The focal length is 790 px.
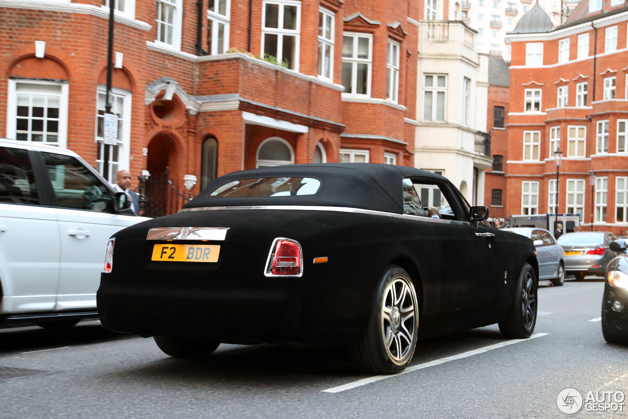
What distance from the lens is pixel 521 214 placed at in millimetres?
62906

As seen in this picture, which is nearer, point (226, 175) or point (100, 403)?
point (100, 403)

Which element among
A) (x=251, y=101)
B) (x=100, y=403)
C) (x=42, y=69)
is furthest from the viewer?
(x=251, y=101)

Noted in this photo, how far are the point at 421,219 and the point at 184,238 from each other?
2.07m

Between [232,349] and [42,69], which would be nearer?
[232,349]

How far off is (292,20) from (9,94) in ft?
28.2

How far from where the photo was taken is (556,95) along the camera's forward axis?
61.0m

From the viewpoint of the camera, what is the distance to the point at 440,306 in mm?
6508

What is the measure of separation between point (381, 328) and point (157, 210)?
12.1 meters

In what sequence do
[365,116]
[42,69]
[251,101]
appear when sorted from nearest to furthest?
[42,69], [251,101], [365,116]

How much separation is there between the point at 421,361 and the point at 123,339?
3.24 metres

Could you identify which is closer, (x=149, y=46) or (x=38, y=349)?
(x=38, y=349)

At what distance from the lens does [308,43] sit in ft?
68.6

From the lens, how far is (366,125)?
2416cm

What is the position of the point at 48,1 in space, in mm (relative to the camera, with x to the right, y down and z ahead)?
(-4953, -3876, 14672)

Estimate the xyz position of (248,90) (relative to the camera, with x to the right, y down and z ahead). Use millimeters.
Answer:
(-1515, -2768, 18312)

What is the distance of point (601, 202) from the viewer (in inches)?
2144

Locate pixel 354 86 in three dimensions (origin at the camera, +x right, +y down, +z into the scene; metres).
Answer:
(1.26, -3.78, 24.09)

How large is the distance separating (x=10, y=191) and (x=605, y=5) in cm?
5865

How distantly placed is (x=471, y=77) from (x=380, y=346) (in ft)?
87.4

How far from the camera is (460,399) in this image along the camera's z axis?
16.7 ft

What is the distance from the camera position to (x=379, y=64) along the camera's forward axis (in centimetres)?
2422

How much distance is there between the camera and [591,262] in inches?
915
